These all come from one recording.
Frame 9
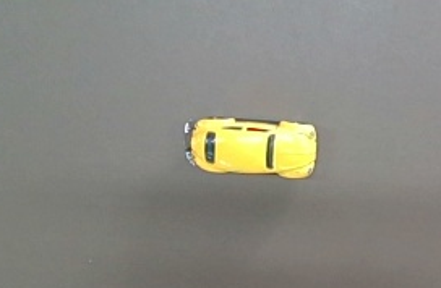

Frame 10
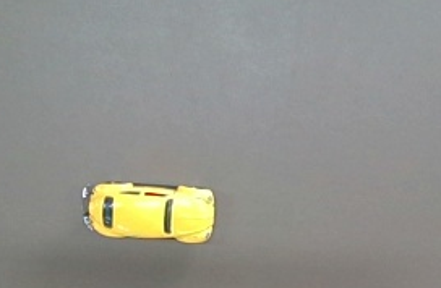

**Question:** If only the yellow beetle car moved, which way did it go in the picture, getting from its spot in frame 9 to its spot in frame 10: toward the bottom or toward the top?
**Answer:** toward the bottom

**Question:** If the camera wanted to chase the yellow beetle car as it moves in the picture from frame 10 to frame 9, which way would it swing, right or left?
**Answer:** right

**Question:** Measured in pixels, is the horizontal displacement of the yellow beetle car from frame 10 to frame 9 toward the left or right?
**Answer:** right

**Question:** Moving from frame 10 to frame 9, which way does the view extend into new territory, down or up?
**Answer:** down

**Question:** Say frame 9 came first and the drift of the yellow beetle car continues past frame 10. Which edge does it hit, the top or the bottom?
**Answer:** the bottom

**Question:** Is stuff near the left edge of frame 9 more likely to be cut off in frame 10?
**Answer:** yes

